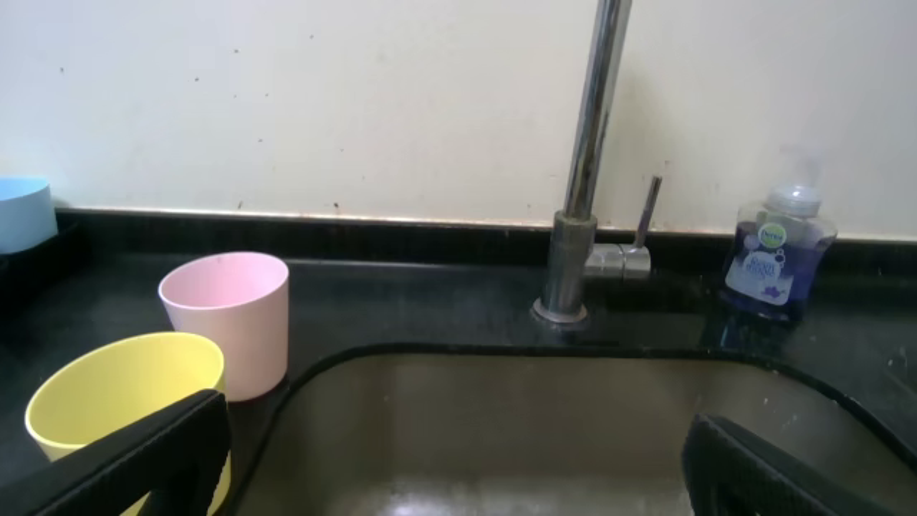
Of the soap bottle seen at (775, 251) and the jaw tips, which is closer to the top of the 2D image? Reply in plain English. The soap bottle seen at (775, 251) is closer to the top edge than the jaw tips.
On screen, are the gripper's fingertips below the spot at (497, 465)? No.
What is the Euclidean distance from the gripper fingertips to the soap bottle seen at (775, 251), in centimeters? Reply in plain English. Close to 34.6 cm.
